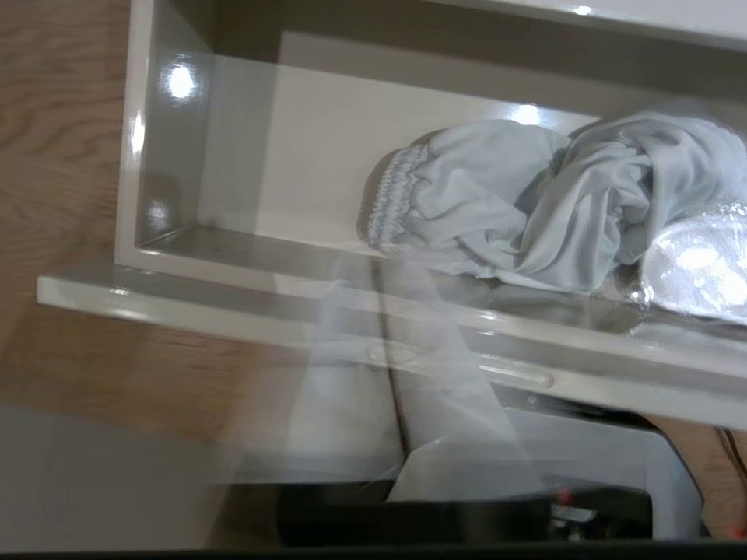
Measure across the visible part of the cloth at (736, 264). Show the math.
Real size ≈ 10.0 cm
Endpoints: (731, 322), (741, 214)
Size in pixels = √((741 - 731)² + (322 - 214)²) = 108 px
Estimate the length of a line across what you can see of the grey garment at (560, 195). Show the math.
Real size ≈ 14.6 cm
Endpoints: (557, 134), (567, 290)
Size in pixels = √((567 - 557)² + (290 - 134)²) = 156 px
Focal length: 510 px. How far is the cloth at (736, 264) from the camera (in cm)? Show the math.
Depth = focal length × real size / size in pixels = 510 × 10.0 / 108 = 47.2 cm
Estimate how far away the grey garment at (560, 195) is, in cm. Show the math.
Depth = focal length × real size / size in pixels = 510 × 14.6 / 156 = 47.7 cm
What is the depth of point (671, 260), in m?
0.467
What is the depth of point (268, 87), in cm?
49.6
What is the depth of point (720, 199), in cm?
44.9
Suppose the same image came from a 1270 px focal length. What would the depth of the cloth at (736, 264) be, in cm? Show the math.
Depth = focal length × real size / size in pixels = 1270 × 10.0 / 108 = 117.6 cm
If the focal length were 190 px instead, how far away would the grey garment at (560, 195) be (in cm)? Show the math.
Depth = focal length × real size / size in pixels = 190 × 14.6 / 156 = 17.8 cm
